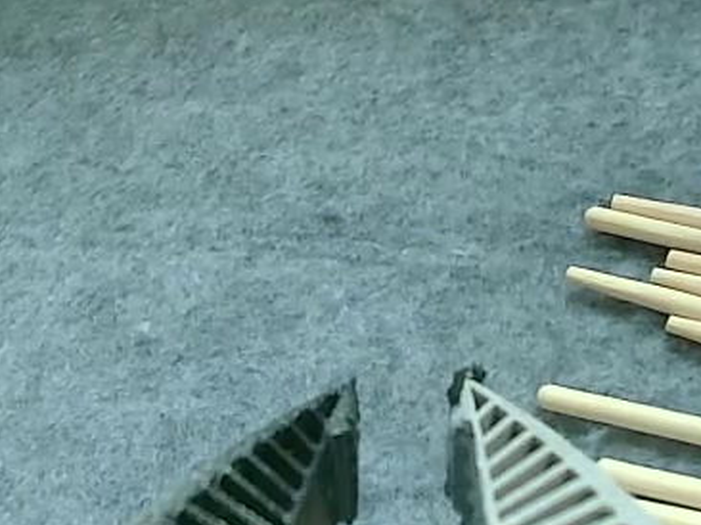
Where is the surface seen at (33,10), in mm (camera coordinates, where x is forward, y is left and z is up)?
(356, 128, 102)

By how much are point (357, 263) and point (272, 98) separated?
2.97 inches

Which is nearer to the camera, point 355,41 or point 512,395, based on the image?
point 512,395

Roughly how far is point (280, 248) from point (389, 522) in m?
0.086

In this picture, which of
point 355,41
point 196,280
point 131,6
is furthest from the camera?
point 131,6

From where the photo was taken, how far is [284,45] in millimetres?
290

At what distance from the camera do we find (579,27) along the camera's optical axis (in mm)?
248

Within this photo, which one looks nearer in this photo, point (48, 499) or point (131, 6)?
point (48, 499)

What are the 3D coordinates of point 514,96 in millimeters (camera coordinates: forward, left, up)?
(242, -46, 47)

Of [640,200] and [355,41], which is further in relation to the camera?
[355,41]

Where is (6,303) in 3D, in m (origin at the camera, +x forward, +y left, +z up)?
(0.269, 0.105, -0.013)

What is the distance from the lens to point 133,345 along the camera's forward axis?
241 millimetres

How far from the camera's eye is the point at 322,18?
0.290 m

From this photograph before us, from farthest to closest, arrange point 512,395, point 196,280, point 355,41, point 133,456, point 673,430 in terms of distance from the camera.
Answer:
point 355,41 → point 196,280 → point 133,456 → point 512,395 → point 673,430

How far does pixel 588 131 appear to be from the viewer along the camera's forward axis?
226 mm

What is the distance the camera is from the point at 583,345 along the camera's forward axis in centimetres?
19.5

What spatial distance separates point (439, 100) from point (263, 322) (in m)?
0.083

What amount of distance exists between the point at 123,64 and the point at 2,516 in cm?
16.3

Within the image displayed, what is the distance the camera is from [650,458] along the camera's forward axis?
0.579 ft

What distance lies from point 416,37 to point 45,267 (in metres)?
0.135

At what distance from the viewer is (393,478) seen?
0.194 m

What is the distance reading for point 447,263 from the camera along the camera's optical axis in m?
0.220

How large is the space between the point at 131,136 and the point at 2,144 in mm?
55
